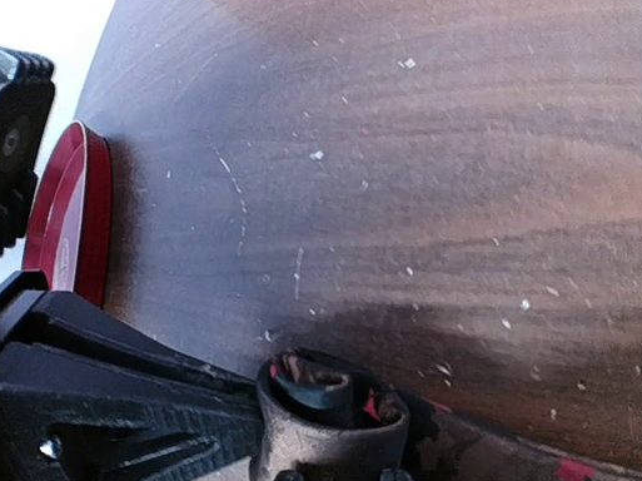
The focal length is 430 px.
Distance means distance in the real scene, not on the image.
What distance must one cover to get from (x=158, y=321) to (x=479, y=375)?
6.90 inches

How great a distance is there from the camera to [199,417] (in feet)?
0.344

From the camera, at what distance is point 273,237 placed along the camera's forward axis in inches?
6.50

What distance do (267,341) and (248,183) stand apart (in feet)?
0.225

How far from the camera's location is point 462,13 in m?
0.124

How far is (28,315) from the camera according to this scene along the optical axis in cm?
10.8

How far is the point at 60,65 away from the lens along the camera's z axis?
520mm

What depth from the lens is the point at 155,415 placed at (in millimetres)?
100

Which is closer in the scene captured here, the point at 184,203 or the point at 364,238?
the point at 364,238

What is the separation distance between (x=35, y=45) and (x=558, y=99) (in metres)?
0.670

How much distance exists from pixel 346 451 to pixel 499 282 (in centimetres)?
5.7

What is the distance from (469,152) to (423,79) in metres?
0.032

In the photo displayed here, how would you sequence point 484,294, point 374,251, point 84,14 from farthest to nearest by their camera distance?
point 84,14 → point 374,251 → point 484,294

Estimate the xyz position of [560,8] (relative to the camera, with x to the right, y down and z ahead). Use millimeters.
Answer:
(70, -70, 100)

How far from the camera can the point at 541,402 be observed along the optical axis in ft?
0.290

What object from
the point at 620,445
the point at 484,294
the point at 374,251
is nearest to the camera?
the point at 620,445

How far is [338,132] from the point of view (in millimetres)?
151

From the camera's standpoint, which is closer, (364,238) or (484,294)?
(484,294)

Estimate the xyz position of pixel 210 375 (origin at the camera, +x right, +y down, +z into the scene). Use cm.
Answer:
(-3.3, 4.0, 12.0)

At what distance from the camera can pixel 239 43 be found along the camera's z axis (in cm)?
21.7

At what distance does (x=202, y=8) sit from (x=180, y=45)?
0.032 metres

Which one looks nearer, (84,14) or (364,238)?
(364,238)

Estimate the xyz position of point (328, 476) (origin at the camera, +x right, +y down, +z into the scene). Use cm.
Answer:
(0.1, 5.0, 8.1)
